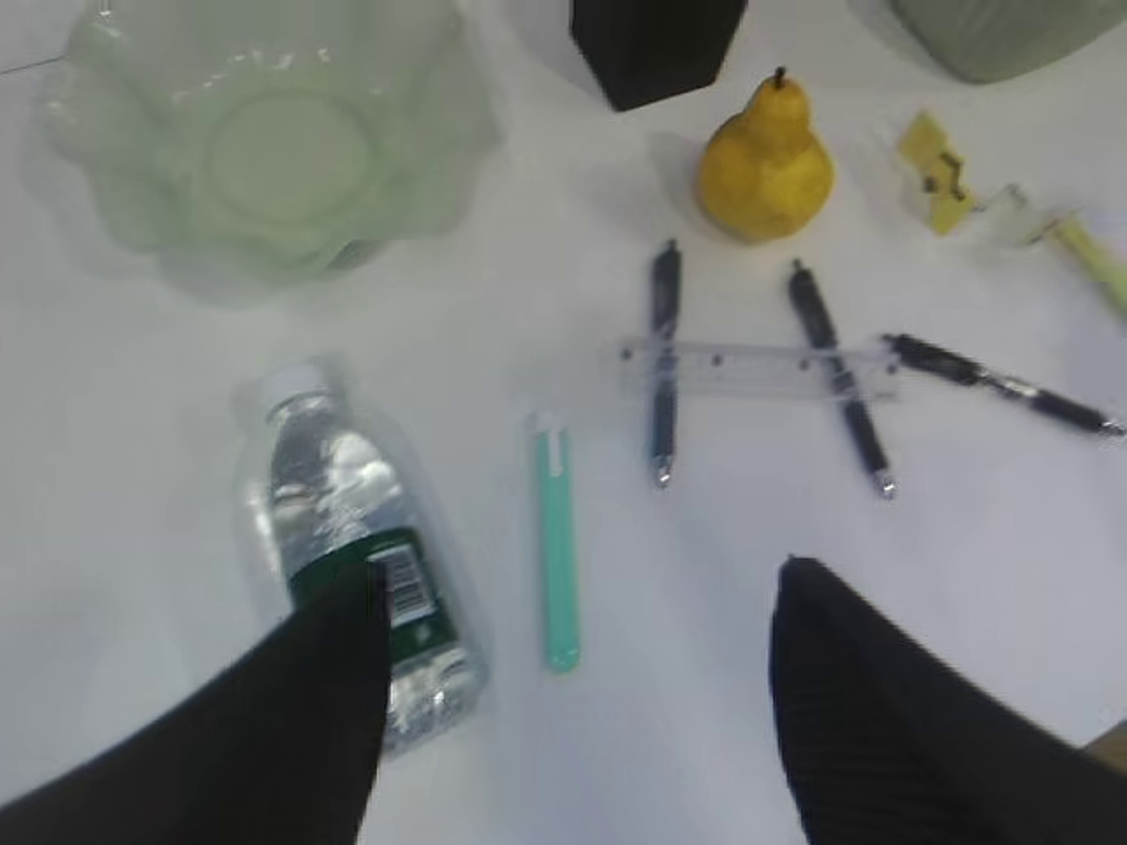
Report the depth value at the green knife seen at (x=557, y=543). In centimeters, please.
around 42.4 cm

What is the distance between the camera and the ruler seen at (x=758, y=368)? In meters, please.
around 0.476 m

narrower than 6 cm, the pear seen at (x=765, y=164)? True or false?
false

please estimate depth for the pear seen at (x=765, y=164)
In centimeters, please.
around 46.3 cm

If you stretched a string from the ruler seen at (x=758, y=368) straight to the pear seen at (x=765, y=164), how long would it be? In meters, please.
around 0.109 m

